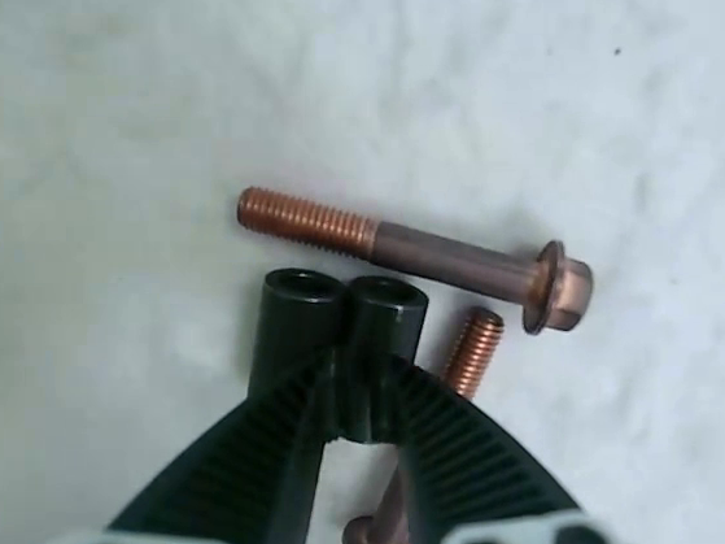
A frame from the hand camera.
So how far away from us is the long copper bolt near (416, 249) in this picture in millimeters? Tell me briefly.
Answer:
Approximately 121 millimeters.
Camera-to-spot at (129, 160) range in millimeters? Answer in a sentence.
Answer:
I'd estimate 131 millimeters.
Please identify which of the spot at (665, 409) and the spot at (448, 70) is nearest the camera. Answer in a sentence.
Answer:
The spot at (448, 70) is nearer.
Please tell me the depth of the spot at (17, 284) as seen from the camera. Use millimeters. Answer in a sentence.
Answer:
It's roughly 143 millimeters from the lens.
